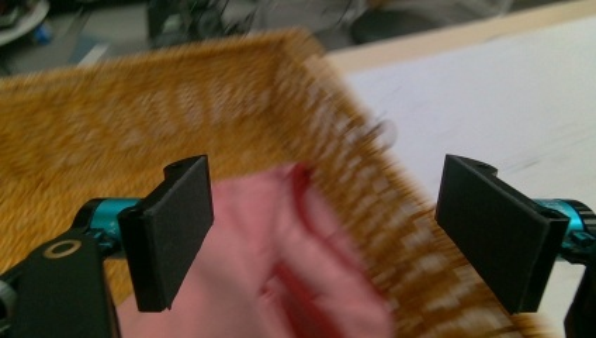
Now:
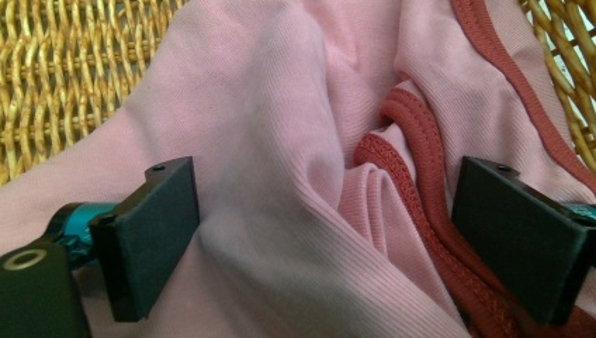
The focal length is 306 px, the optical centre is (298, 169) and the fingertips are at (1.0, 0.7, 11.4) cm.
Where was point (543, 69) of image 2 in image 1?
[346, 240]
